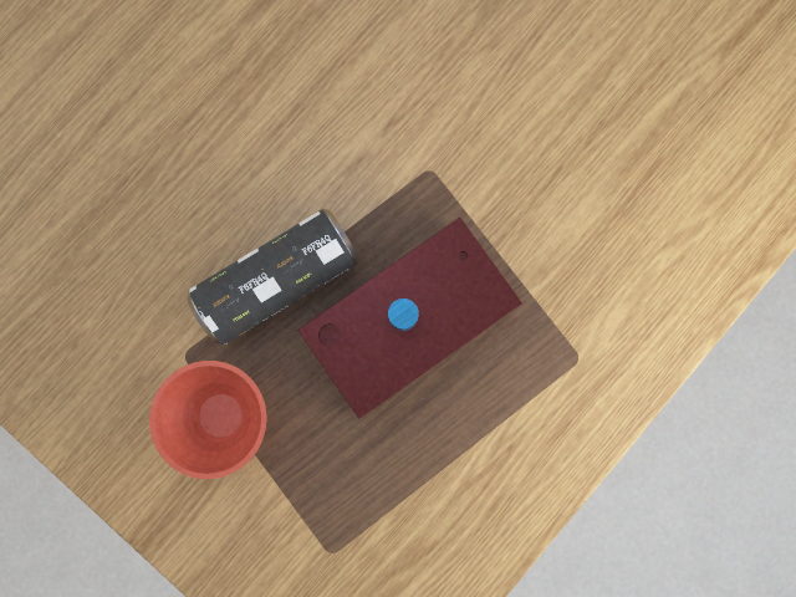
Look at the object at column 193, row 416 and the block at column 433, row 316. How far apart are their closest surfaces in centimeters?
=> About 5 cm.
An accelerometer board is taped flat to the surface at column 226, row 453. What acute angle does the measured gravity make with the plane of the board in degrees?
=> About 32 deg.
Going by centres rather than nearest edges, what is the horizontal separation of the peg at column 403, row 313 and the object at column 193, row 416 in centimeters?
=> About 17 cm.
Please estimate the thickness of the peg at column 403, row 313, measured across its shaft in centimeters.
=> About 2 cm.
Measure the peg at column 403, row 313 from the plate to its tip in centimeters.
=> About 3 cm.
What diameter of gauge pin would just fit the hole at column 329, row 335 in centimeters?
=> About 2 cm.
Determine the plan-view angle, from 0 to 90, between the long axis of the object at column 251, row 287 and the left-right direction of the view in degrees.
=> About 32 deg.
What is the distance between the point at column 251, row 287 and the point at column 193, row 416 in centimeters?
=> About 12 cm.
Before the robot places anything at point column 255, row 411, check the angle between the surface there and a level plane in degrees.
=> About 60 deg.
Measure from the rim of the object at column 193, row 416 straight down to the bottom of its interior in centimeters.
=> About 4 cm.
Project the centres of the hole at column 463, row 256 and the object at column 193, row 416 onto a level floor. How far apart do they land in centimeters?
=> About 24 cm.
